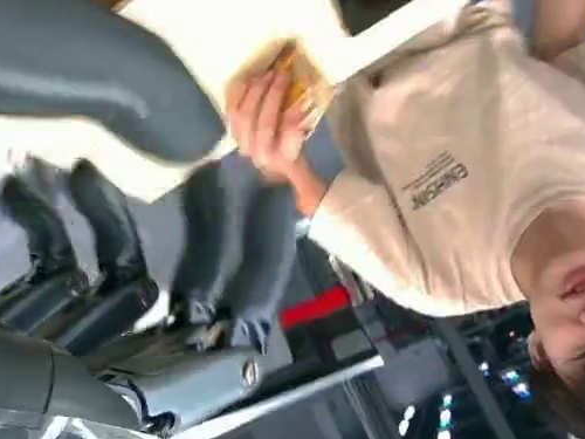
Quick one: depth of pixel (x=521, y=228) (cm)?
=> 72.6 cm or so.
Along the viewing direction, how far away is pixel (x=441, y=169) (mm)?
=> 802 mm or so.
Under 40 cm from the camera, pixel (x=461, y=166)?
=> no
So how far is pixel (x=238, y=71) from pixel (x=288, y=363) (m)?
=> Around 0.672 m, point to point.
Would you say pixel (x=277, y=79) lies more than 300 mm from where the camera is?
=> yes
